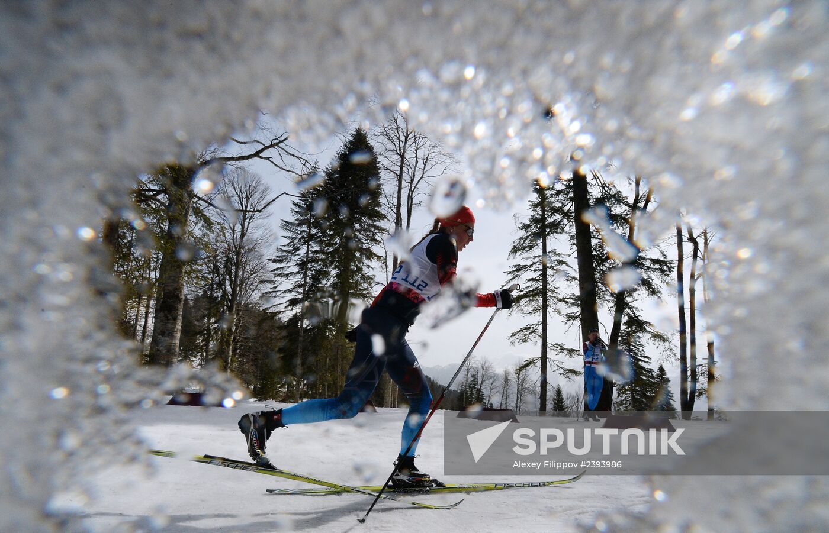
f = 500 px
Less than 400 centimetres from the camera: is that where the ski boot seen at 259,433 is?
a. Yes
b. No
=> a
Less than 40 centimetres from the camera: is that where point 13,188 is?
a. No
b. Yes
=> a
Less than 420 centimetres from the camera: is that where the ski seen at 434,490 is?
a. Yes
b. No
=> a
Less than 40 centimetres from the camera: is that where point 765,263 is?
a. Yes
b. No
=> b
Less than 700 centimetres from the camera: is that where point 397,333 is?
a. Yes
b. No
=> a
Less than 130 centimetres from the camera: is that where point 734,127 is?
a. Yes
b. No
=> a
